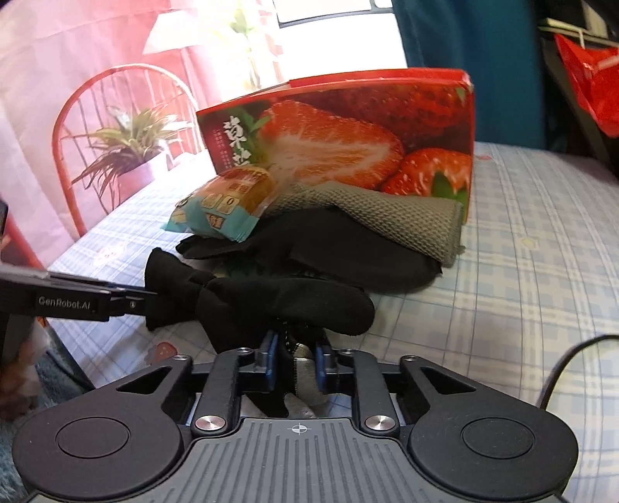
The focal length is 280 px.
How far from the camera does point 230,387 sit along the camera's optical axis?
0.238 feet

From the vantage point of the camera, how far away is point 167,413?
0.201 feet

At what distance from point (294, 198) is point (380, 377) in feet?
0.719

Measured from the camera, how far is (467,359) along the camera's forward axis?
14.3 cm

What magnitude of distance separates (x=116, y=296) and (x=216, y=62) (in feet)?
2.650

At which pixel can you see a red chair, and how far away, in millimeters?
[77,135], 417 millimeters

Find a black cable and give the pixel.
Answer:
(572,356)

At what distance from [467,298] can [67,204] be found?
661mm

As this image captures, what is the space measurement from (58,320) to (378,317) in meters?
0.361

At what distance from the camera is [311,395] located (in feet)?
0.391

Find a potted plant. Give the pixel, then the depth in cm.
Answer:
(127, 142), 52.7 cm

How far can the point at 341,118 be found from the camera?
0.744 feet

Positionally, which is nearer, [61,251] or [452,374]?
[452,374]

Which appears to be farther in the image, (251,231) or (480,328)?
(251,231)

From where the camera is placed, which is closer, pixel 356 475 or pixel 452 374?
pixel 356 475

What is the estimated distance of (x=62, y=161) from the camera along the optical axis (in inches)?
15.97

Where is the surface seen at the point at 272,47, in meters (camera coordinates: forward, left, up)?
(0.831, 0.085, 0.823)

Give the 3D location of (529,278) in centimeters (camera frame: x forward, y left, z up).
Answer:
(16.8, -17.9, -0.6)

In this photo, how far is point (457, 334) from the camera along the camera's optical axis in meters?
0.157

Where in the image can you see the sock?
[278, 305]

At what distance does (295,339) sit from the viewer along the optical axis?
0.128m
